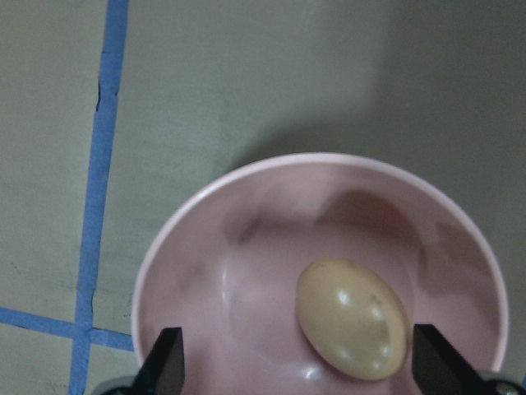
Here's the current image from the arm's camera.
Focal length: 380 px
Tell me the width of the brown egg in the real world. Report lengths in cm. 5.7
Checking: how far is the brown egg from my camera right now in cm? 15.8
